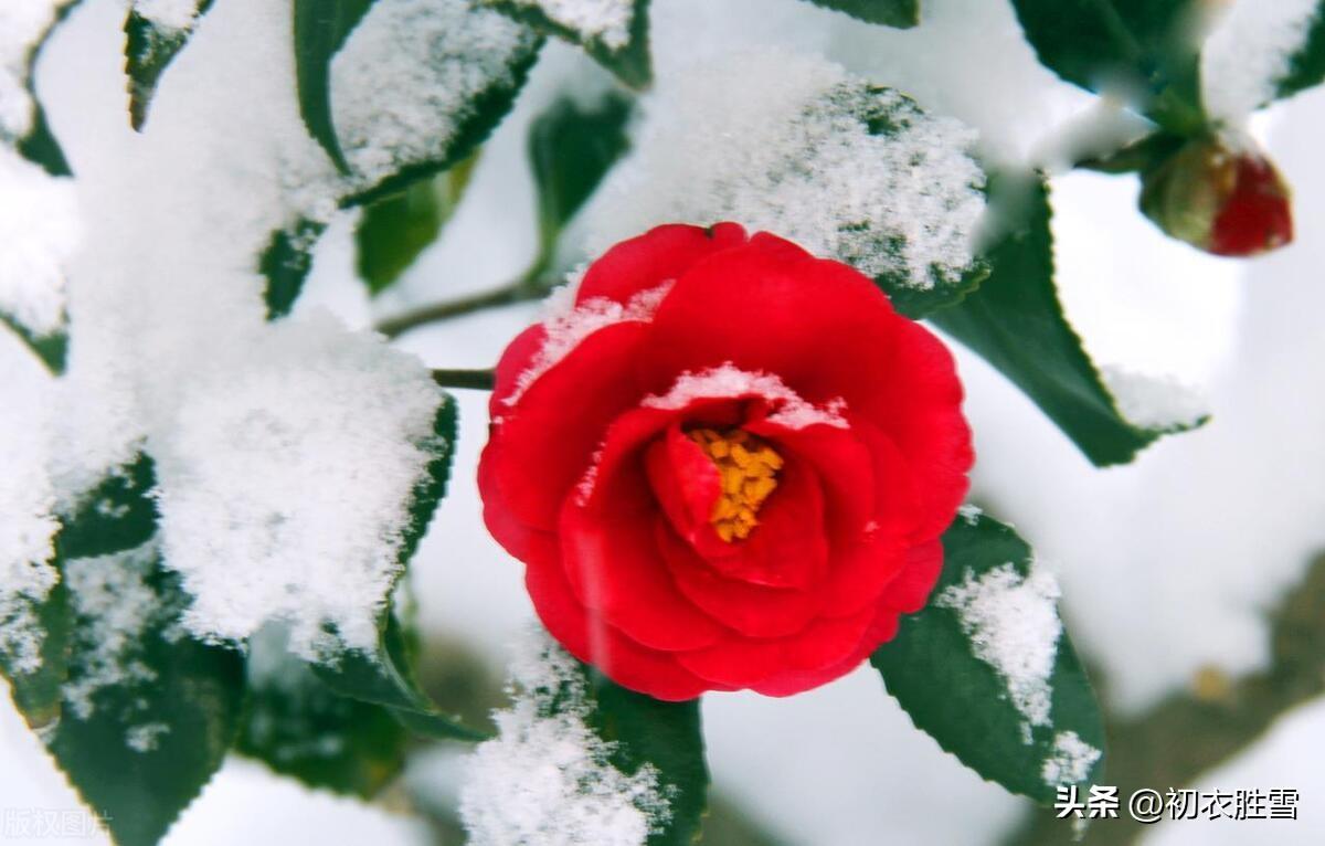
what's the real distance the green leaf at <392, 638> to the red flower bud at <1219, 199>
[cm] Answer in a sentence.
My estimate is 18.1 centimeters.
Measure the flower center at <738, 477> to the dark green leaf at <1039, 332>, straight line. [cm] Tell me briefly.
~9.8 centimeters
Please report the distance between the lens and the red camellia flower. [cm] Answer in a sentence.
I'd estimate 28.2 centimeters.
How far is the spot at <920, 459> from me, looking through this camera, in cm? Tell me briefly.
Somewhere near 27.8 centimeters.
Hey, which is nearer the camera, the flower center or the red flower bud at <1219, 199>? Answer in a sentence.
The flower center sits closer.
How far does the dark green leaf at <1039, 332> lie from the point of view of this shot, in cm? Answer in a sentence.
I'd say 34.9 centimeters.
